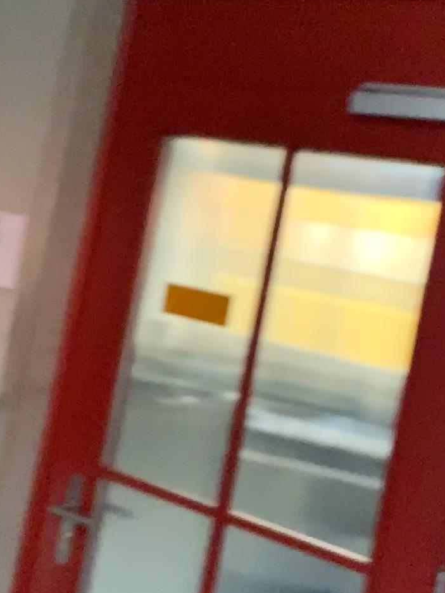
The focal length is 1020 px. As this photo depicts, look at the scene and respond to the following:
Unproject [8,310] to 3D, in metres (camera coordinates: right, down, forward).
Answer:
(-0.57, 0.04, 2.71)

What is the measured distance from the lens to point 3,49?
282 centimetres

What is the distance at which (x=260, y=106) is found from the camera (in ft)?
8.04

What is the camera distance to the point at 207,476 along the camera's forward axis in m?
2.47

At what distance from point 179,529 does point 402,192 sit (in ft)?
3.18

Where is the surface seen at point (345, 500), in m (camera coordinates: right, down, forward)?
(0.27, 0.44, 2.24)

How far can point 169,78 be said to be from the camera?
103 inches

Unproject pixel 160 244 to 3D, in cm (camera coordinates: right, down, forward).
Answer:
(-17, -14, 276)

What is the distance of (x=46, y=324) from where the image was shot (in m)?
2.66

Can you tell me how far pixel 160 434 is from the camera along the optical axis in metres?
2.64

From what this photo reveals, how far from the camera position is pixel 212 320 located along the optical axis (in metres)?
2.63

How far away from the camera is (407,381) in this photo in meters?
2.17

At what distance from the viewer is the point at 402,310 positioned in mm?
2195
